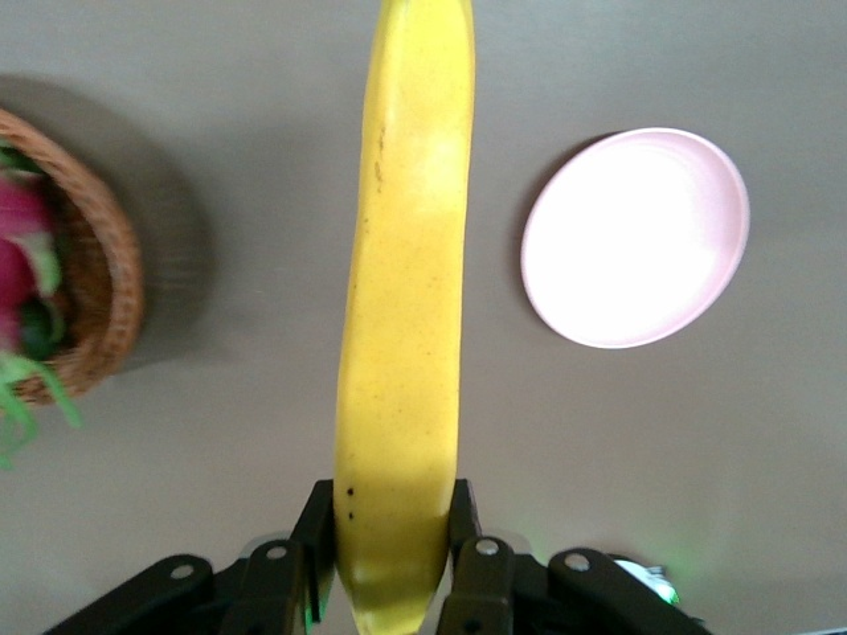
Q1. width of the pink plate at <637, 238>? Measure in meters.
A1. 0.199 m.

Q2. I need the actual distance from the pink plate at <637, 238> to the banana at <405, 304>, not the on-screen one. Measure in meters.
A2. 0.375 m.

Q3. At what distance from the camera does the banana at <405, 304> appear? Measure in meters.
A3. 0.135 m.

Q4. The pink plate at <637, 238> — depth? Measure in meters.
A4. 0.450 m.

